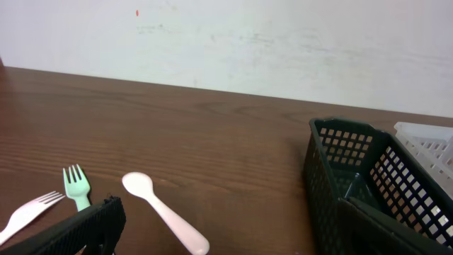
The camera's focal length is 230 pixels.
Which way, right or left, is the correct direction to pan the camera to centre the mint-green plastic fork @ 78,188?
left

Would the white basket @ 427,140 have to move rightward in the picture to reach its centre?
no

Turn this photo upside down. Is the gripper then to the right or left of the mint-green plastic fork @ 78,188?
left

